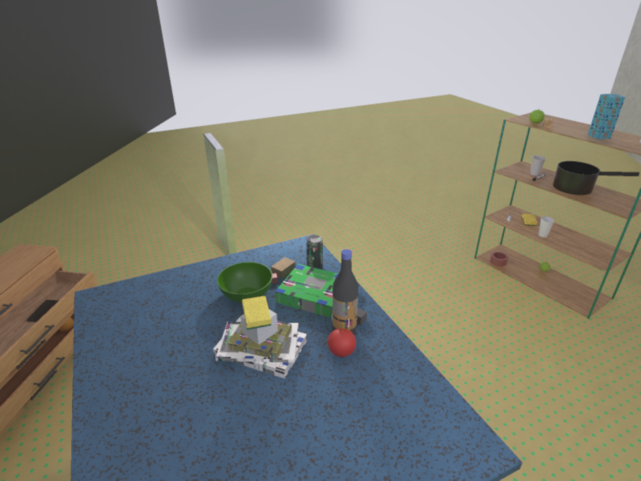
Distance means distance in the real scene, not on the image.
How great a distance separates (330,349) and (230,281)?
0.490m

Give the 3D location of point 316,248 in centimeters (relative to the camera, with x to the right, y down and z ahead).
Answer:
(-1.6, 2.8, 160.0)

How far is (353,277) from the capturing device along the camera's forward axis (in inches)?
49.56

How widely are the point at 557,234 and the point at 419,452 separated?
77.46 inches

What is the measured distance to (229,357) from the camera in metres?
1.235

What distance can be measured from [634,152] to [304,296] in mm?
1652

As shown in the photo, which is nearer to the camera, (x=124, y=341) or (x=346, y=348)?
(x=346, y=348)

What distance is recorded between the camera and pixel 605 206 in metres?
2.169

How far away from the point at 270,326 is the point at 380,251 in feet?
5.906

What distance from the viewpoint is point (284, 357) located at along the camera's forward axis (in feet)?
4.058

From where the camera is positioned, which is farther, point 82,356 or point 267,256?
point 267,256

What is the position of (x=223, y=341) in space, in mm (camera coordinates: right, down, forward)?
(-287, 299, 1292)

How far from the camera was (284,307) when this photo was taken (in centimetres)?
148.3

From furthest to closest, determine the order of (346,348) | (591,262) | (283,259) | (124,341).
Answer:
(591,262), (283,259), (124,341), (346,348)

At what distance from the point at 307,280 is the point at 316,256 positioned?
0.396ft

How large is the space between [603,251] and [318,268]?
5.723ft

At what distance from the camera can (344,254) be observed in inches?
47.75

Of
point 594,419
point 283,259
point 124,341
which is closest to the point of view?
point 124,341

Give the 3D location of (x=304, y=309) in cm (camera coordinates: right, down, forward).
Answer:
(-5.3, 23.4, 146.6)

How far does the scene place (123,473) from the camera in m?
0.988

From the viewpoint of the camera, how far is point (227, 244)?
2.849 meters

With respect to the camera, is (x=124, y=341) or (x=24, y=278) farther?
(x=24, y=278)

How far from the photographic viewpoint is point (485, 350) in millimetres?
2170
